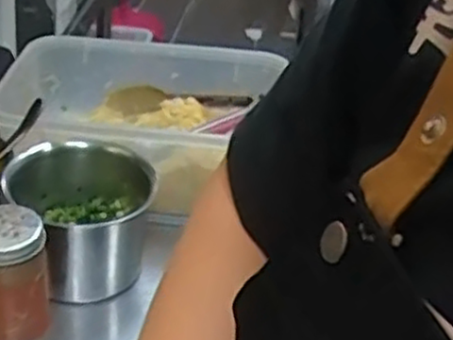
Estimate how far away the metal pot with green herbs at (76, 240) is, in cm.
69.5
